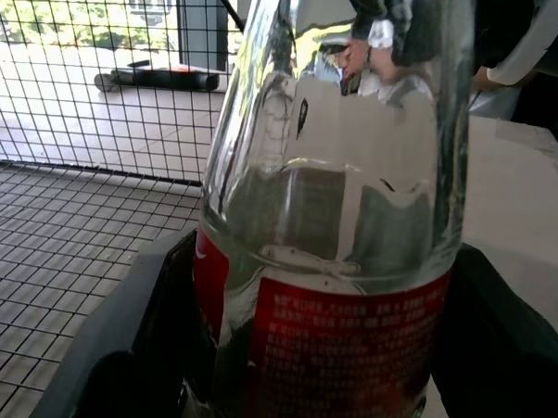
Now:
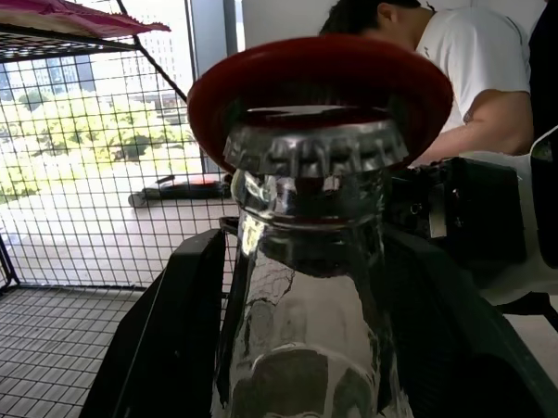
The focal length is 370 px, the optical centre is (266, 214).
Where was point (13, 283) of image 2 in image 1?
out of view
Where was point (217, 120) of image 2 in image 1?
moved
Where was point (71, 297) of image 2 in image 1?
[23, 174]
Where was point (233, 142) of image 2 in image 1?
moved
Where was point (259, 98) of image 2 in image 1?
moved
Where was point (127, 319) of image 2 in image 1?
on the gripper
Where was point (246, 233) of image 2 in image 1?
moved
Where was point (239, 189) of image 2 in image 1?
moved
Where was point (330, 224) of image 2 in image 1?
moved
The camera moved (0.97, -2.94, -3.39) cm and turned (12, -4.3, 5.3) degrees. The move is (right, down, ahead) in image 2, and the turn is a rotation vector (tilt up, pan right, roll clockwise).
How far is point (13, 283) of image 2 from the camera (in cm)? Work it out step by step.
Match in image 1: out of view, so can't triangulate
Estimated depth ≈ 36.2 cm
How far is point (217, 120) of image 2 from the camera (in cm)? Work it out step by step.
Match in image 1: it moved, so can't triangulate
Estimated depth ≈ 7.1 cm
